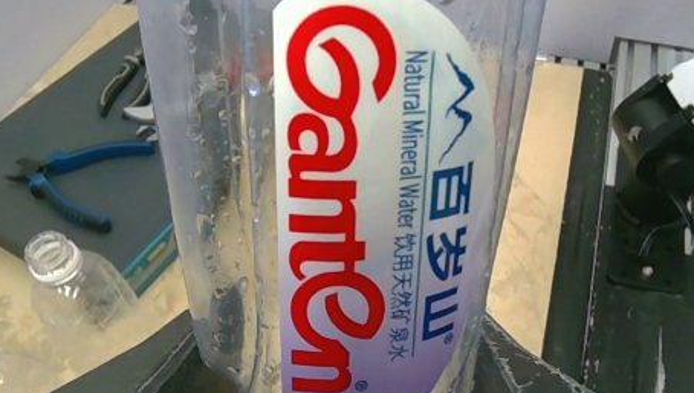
[request] Can you measure the spot at pixel (474, 46) to the smooth shiny label at (378, 225)? Tell me briefly.
[reply] Estimated: 0.024m.
[request] So is the spot at pixel (474, 305) further from the camera than 0.13m, would you say? True or false?
[reply] False
[request] Range to the smooth shiny label at (378, 225)? Tell me briefly.
[reply] 0.079m.
